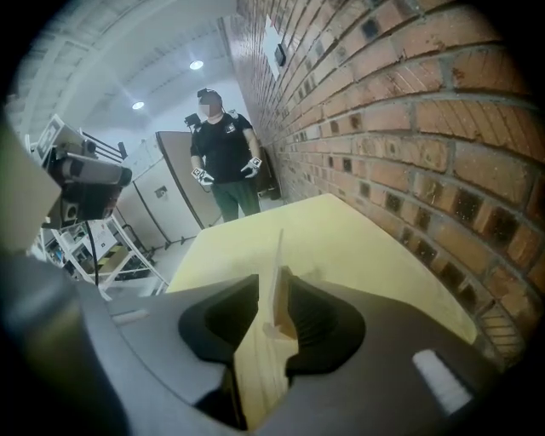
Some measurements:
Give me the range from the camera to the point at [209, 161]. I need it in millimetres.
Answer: 1048
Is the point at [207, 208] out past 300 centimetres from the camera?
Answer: no
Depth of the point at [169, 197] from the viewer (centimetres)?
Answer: 171.1
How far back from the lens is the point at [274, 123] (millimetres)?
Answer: 1064
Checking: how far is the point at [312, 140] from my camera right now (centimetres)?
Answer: 52.1
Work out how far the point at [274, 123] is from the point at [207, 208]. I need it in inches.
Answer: 74.0
